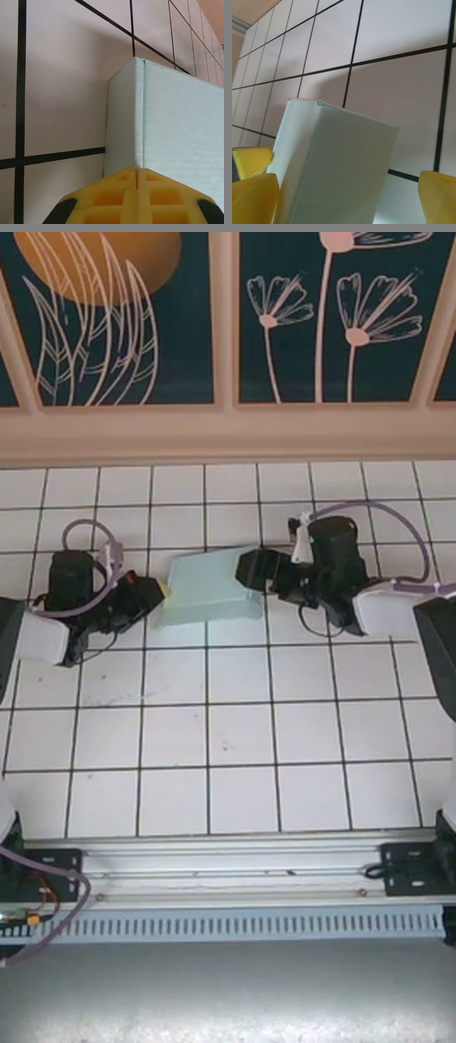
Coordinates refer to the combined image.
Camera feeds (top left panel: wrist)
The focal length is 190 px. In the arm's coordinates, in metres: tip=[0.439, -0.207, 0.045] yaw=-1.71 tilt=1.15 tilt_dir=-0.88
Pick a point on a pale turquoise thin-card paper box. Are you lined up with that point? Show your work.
Pale turquoise thin-card paper box: at (196, 137)
Going straight down, the gripper lands at: (83, 175)
Gap right in the image ~ 0.049 m
Gap up in the image ~ 0.024 m
Image right, in the arm's axes = (cos(yaw), sin(yaw)) = (cos(-1.71), sin(-1.71)) = (-0.139, -0.990)
Image up, in the arm's axes = (-sin(yaw), cos(yaw)) = (0.990, -0.139)
Move = gap right * image right + gap up * image up = 0.049 * (-0.139, -0.990) + 0.024 * (0.990, -0.139) = (0.017, -0.052) m
New position = tip + move = (0.439, -0.207) + (0.017, -0.052) = (0.456, -0.259) m
Distance to move = sqrt(0.017**2 + (-0.052)**2) = 0.055 m
Lined up (within 0.02 m)? 0.055 >= 0.02, so no
